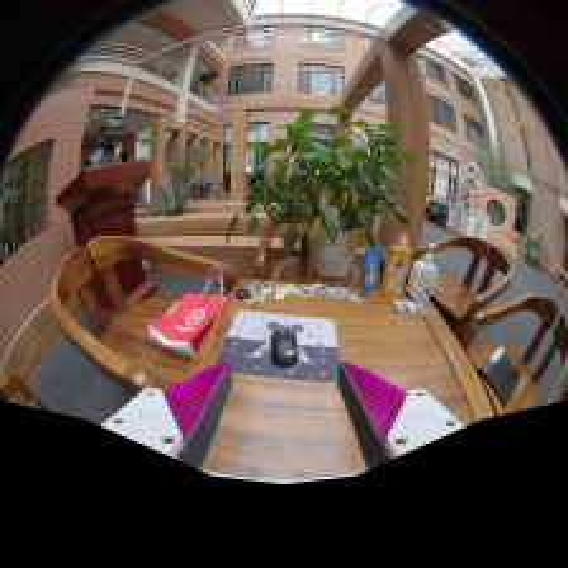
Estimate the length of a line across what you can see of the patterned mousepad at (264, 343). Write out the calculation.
True size: about 25.2 cm
Endpoints: (225, 339), (336, 352)
Apparent size = sqrt((336 - 225)^2 + (352 - 339)^2) = 112 px
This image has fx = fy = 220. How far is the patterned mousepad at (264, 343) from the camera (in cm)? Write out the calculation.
Distance = focal length * true size / apparent size = 220 * 25.2 / 112 = 49.5 cm
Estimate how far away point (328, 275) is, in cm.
115.6
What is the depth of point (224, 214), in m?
2.303
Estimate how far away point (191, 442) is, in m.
0.068
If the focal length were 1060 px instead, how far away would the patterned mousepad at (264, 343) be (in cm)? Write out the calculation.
Distance = focal length * true size / apparent size = 1060 * 25.2 / 112 = 238.5 cm
